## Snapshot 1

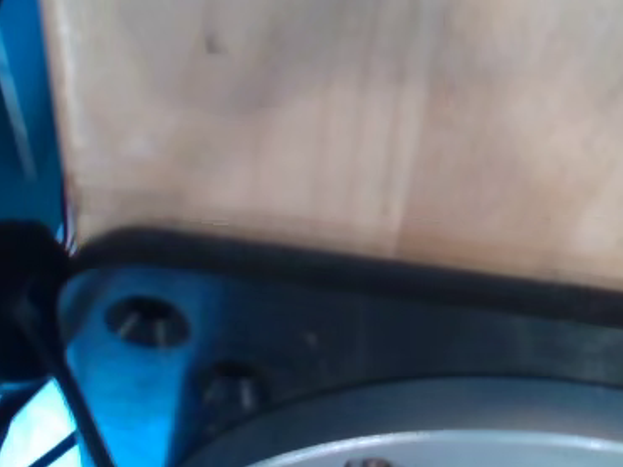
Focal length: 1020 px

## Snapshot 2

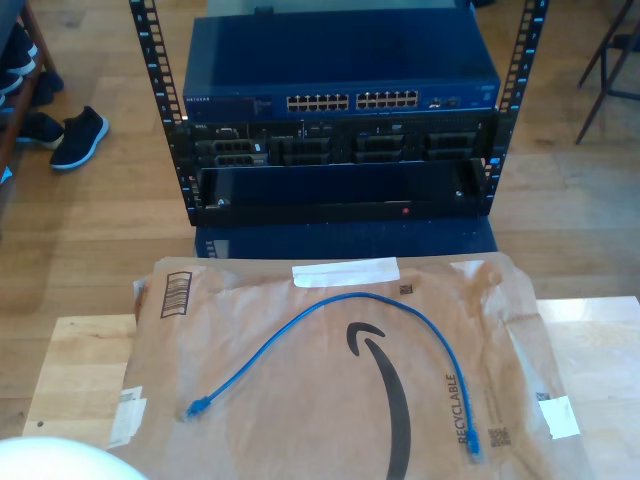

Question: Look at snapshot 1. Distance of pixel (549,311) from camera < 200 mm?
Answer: yes

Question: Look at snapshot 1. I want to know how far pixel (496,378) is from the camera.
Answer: roughly 132 mm

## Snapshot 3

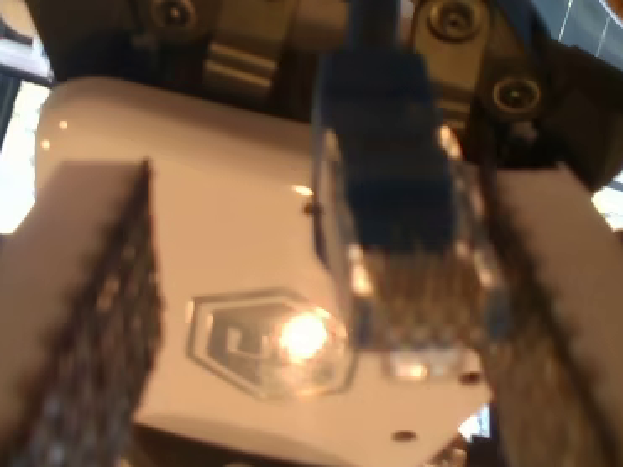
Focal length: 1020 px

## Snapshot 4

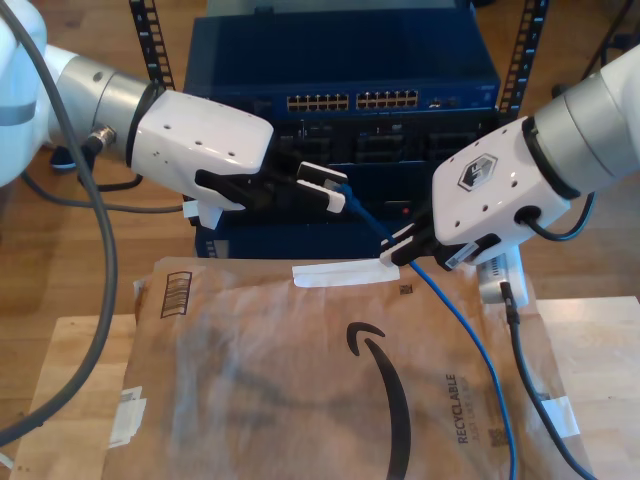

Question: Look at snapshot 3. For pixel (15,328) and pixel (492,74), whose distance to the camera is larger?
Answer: pixel (492,74)

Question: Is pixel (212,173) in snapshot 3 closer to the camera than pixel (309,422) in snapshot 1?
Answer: no

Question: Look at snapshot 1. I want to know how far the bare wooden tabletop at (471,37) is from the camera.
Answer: roughly 100 mm

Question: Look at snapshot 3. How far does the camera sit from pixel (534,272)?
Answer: roughly 92 mm

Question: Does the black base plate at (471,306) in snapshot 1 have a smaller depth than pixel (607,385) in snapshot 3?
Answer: no

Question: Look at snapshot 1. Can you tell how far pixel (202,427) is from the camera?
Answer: roughly 151 mm

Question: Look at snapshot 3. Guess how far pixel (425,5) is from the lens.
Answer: roughly 149 mm

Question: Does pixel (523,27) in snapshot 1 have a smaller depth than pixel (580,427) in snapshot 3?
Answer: no

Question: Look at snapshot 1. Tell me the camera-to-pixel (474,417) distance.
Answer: roughly 130 mm

